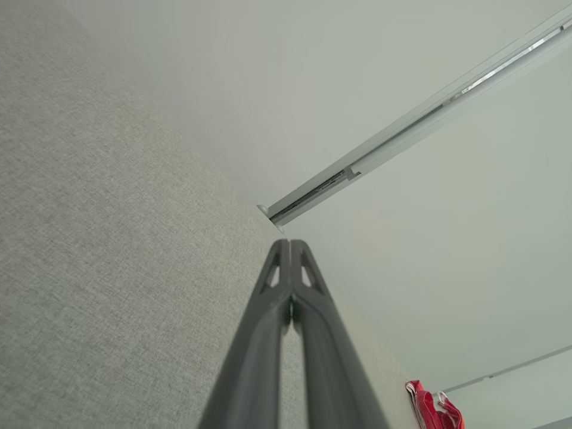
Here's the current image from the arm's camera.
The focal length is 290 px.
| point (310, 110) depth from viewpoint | 699 millimetres. |
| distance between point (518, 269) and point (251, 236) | 922 millimetres. |
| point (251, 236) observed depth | 383 millimetres. |
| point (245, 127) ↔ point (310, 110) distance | 161 millimetres. |
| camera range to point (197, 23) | 620 millimetres. |
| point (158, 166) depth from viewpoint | 304 millimetres. |
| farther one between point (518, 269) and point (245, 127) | Point (518, 269). |
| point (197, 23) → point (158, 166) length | 472 millimetres. |
